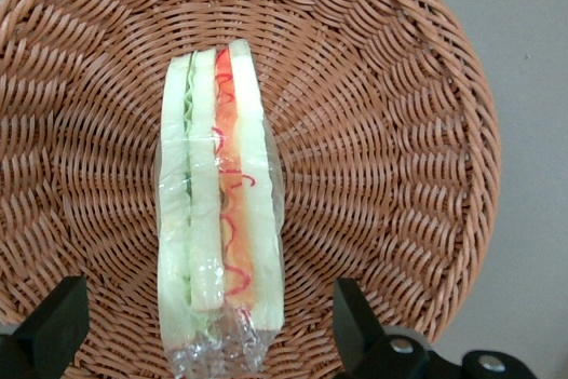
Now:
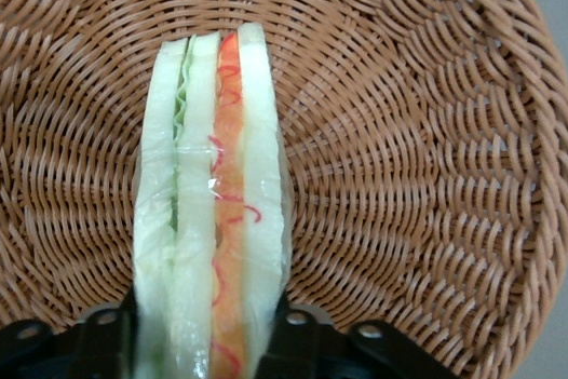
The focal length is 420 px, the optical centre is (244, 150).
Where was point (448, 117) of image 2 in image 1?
[402, 106]
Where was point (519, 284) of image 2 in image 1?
[460, 234]
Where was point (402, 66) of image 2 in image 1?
[364, 67]
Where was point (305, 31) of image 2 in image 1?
[285, 43]
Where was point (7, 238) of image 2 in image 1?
[49, 221]
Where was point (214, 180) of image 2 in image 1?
[218, 159]
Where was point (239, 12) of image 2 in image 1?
[232, 30]
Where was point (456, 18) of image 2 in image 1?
[399, 29]
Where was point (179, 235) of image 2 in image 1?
[194, 199]
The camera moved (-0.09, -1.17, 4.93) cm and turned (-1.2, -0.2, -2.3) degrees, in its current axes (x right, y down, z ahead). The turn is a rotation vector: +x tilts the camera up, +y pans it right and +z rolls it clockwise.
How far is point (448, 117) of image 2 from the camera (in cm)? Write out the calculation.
In image 1: (402, 106)
Lens distortion: small
With the camera's turn undone = (402, 106) rotated by (1.2, 0.2, 2.3) degrees = (406, 103)
Shift in x = 406 − 448 = -42 px
Pixels from centre = 406 − 244 = 162 px
Depth = (focal length × move right − pixels from centre × move ahead) ÷ shift = (420 × (-0.09) − 162 × 4.93) ÷ (-42) = (-37.8 − 798.66) ÷ (-42) = -836.46 ÷ (-42) = 19.9 cm
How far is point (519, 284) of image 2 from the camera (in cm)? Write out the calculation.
In image 1: (460, 234)
Lens distortion: small
With the camera's turn undone = (460, 234) rotated by (1.2, 0.2, 2.3) degrees = (458, 234)
Shift in x = 458 − 519 = -61 px
Pixels from centre = 458 − 244 = 214 px
Depth = (focal length × move right − pixels from centre × move ahead) ÷ shift = (420 × (-0.09) − 214 × 4.93) ÷ (-61) = (-37.8 − 1055.02) ÷ (-61) = -1092.82 ÷ (-61) = 17.9 cm
